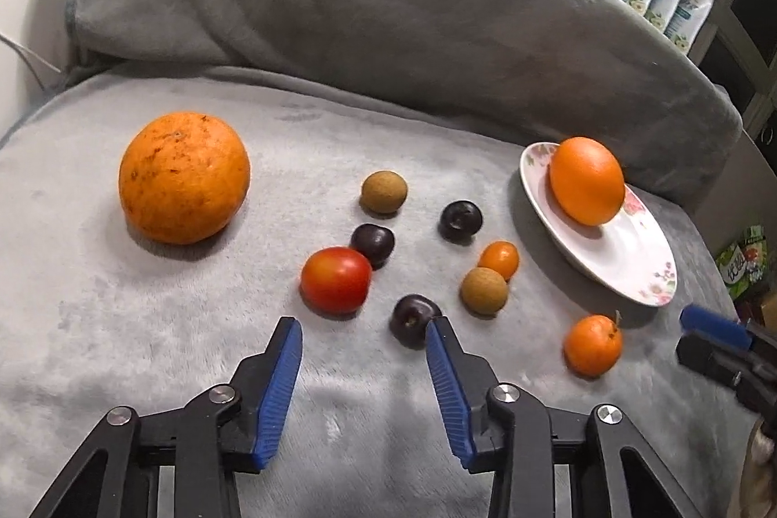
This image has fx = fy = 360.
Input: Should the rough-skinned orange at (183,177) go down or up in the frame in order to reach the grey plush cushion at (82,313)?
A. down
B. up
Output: A.
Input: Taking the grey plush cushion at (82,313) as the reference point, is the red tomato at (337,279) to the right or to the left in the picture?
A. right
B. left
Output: A.
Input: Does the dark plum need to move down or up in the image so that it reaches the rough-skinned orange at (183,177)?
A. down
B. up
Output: B.
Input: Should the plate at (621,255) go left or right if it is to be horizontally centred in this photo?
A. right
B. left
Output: B.
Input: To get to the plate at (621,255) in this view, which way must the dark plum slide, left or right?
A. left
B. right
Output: B.
